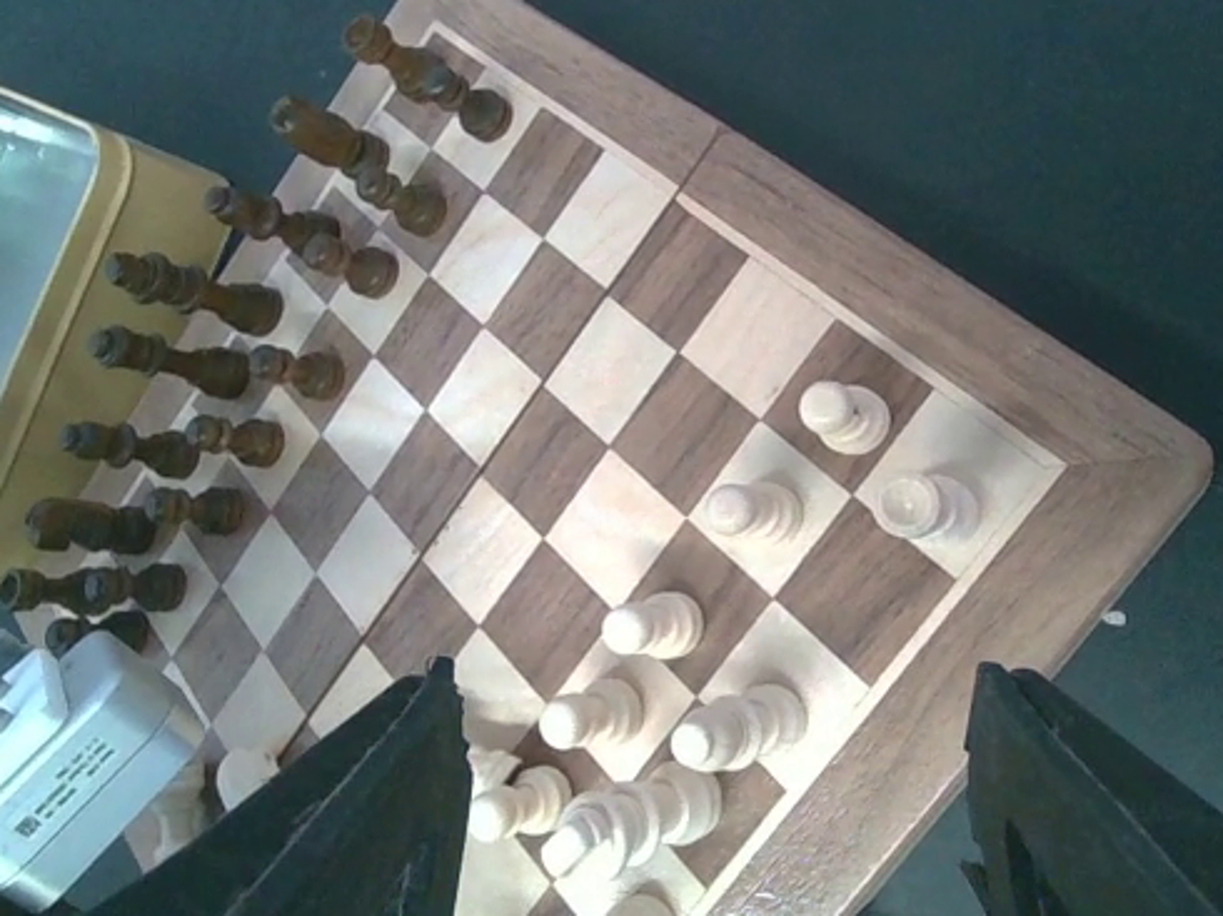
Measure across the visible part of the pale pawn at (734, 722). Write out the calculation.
Real size ≈ 1.3 cm
Edges: (723, 699), (753, 760)
Size in the image = √((753 - 723)² + (760 - 699)²) = 68 px
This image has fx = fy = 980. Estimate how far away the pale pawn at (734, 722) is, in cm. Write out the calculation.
Distance = focal length × real size / size in the image = 980 × 1.3 / 68 = 18.7 cm
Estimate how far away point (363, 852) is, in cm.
6.9
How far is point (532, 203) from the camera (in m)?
0.284
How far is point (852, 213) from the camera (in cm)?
23.8
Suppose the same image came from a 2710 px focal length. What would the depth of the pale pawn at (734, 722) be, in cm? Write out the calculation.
Distance = focal length × real size / size in the image = 2710 × 1.3 / 68 = 51.8 cm
